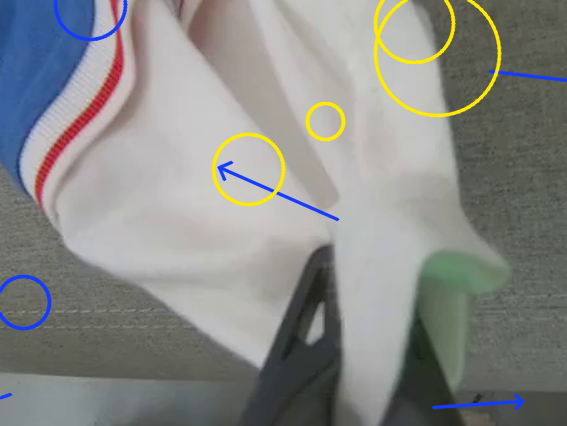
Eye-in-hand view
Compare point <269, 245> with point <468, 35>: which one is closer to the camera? Point <269, 245>, I think.
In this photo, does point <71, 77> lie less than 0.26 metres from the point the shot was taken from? Yes.
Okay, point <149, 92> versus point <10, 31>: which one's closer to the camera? It's point <149, 92>.
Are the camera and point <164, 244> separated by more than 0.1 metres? Yes.
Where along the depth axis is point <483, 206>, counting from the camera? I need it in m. 0.161 metres from the camera.
